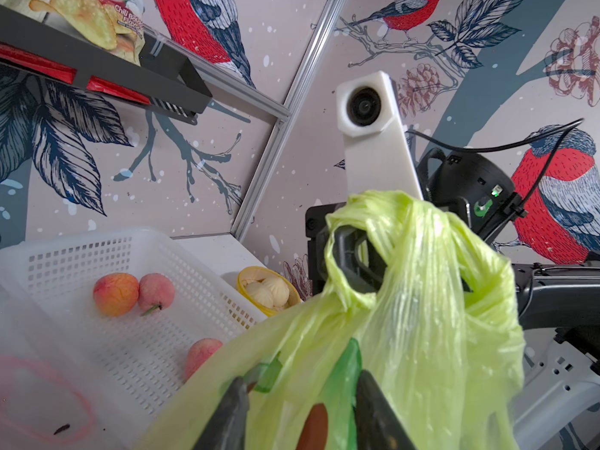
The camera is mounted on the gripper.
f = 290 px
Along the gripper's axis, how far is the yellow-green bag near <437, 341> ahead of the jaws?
0.009 m
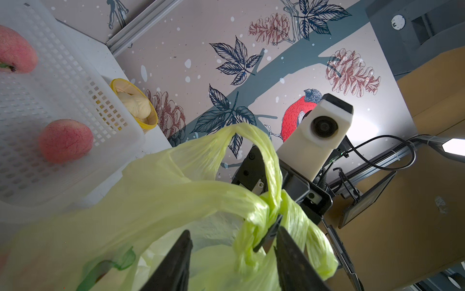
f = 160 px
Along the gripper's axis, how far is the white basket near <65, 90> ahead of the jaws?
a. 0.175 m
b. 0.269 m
b. 0.269 m
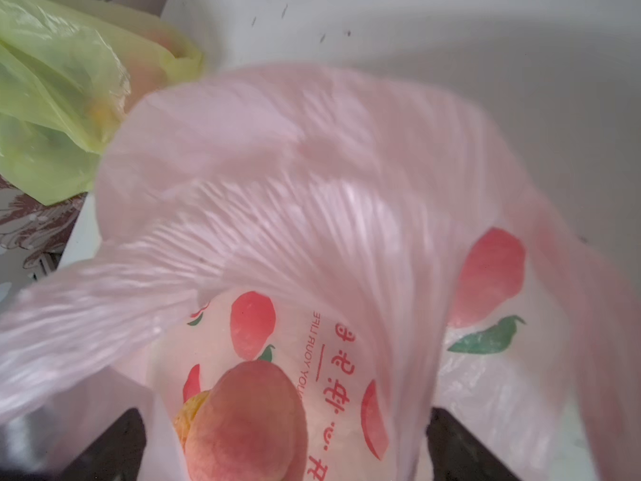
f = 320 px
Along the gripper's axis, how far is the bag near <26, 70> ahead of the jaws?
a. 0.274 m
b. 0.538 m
a. 0.274 m
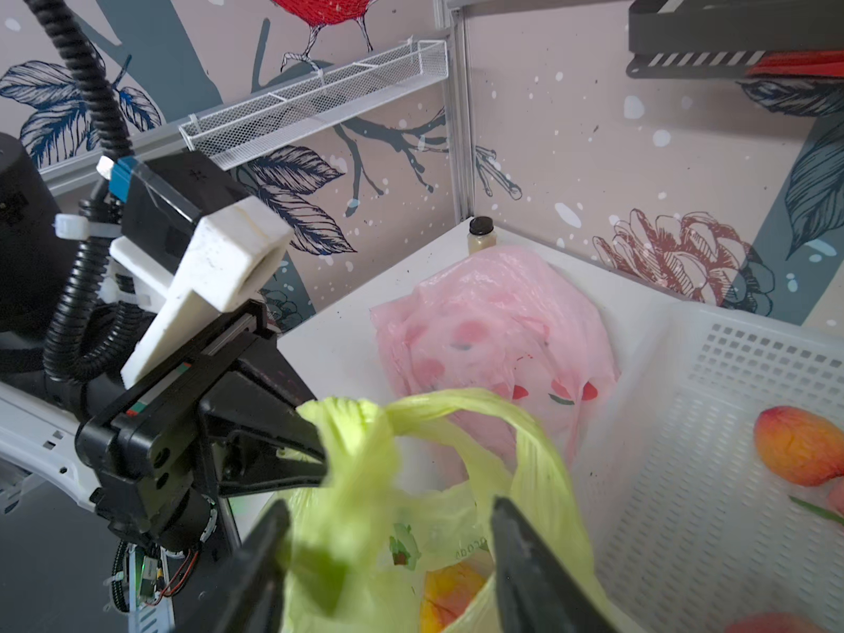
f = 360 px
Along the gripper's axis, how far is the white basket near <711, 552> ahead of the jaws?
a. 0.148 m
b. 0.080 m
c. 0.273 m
a. 0.148 m
